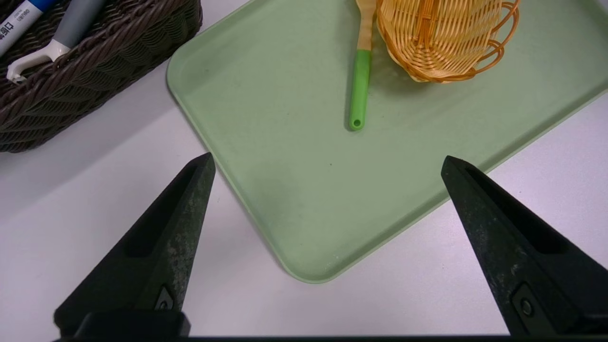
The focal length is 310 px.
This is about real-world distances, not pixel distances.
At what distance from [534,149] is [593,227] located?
84 mm

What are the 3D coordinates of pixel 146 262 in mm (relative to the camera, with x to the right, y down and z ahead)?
(-37, 21, 72)

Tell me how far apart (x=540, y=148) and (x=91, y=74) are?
402mm

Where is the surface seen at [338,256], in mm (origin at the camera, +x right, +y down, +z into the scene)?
(33, 78, 285)

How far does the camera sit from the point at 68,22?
29.5 cm

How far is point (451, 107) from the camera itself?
0.292 m

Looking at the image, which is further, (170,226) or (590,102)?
(590,102)

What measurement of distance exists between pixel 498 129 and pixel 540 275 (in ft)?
0.859

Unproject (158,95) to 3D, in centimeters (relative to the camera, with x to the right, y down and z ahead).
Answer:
(-15.0, -8.1, 31.7)

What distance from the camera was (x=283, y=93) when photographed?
30.5 cm

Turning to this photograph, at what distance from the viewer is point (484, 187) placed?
0.099m

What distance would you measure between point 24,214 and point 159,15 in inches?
10.18

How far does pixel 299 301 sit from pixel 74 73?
0.847ft

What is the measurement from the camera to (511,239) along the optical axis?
0.079m

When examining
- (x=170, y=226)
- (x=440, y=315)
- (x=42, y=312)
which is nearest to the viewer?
(x=170, y=226)

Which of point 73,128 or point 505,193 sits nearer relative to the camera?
point 505,193

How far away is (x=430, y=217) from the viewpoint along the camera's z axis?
0.933 feet

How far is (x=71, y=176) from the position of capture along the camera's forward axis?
31.4 centimetres

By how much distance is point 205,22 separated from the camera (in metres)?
0.322

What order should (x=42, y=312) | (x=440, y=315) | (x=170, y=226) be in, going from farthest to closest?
1. (x=42, y=312)
2. (x=440, y=315)
3. (x=170, y=226)

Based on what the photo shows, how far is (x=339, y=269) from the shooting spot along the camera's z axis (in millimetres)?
283

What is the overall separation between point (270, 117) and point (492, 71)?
0.723 feet
